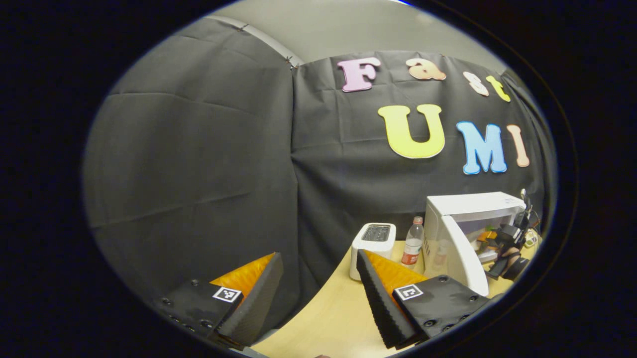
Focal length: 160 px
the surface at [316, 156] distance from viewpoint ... 0.836 m.
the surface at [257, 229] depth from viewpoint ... 0.612 m.
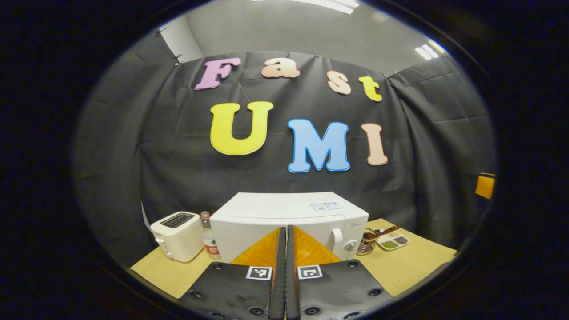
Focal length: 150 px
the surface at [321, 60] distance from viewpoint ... 0.866 m.
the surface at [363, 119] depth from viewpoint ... 0.824 m.
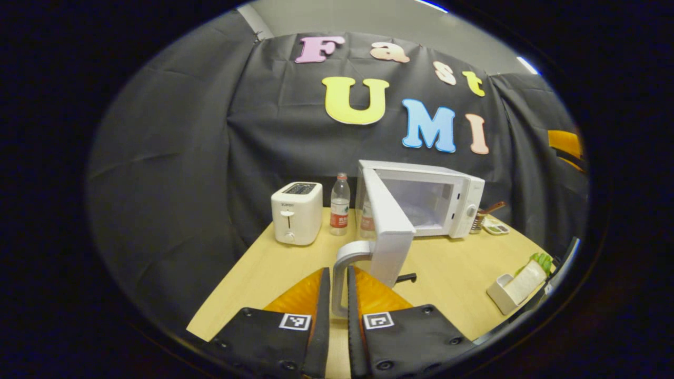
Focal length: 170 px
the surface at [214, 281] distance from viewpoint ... 0.547 m.
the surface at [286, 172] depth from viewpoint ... 0.792 m.
